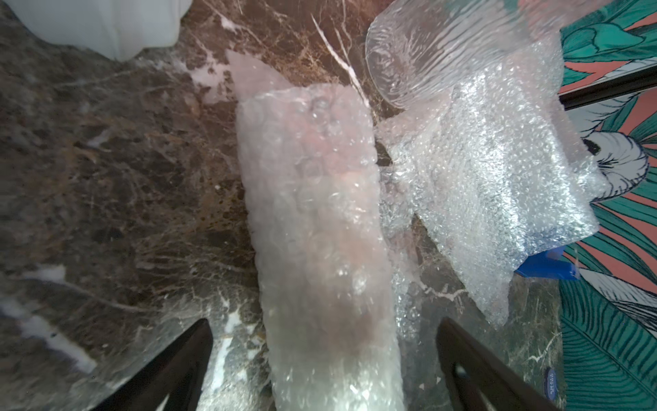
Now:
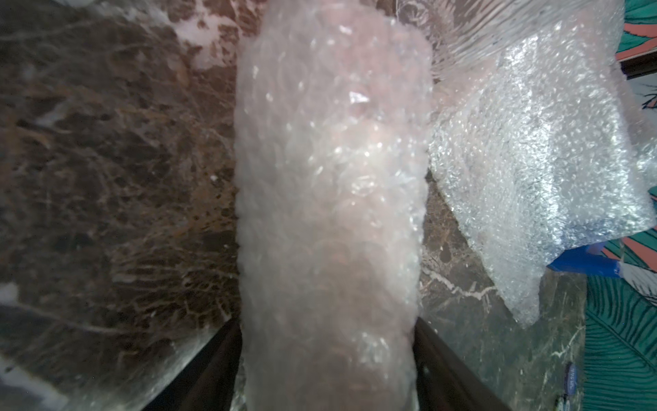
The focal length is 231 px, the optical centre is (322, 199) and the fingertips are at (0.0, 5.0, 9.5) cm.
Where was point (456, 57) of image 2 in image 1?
[415, 92]
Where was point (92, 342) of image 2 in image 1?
[117, 317]
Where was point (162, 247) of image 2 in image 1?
[175, 241]
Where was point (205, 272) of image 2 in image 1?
[209, 263]
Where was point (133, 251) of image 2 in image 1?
[153, 244]
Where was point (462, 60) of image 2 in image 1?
[419, 95]
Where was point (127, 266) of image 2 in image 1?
[147, 256]
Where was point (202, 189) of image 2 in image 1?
[208, 196]
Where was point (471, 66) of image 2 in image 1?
[429, 99]
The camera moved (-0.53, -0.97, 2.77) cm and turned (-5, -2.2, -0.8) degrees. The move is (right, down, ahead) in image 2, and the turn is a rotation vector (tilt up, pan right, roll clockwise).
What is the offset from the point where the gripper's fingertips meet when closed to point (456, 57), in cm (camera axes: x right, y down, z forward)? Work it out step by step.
Same point in image 1: (415, 92)
Lens distortion: small, but non-square pixels can throw off triangulation
Depth by eye ≈ 17.0 cm
Right of the camera ≈ 9.9 cm
Down from the camera ≈ -9.8 cm
Offset = (right, down, depth) - fingertips = (9.9, -9.8, 17.0) - (0.0, 5.0, 9.5) = (9.9, -14.8, 7.5) cm
Between the fingers? no
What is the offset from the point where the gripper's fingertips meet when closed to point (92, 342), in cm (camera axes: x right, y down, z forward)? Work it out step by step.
Same point in image 1: (117, 317)
Lens distortion: small
With the camera's turn undone = (117, 317) rotated by (5, 2.2, 0.8) degrees = (138, 287)
Disparity in y = 287 - 342 = -55 px
Pixels from centre = 287 - 199 = 88 px
Depth = (focal length × move down - pixels from centre × move ahead) / disparity = (231 × (-0.97) - 88 × 2.77) / (-55) = (-224.07 - 243.76) / (-55) = -467.83 / (-55) = 8.5 cm
Right of the camera ≈ -8.5 cm
Down from the camera ≈ 5.0 cm
Offset = (right, down, depth) - fingertips = (-8.5, 5.0, 8.5) - (0.0, 5.0, 9.5) = (-8.5, 0.0, -1.0) cm
Between the fingers? no
